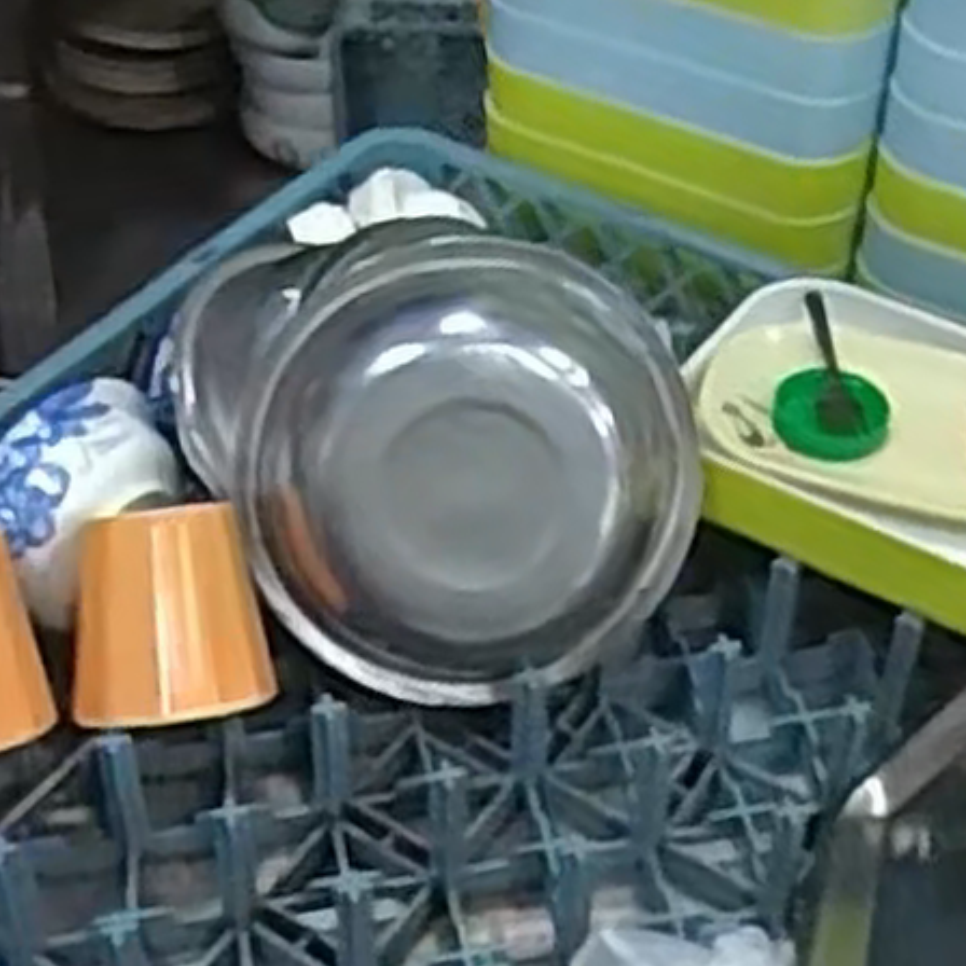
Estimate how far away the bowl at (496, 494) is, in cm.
69.4
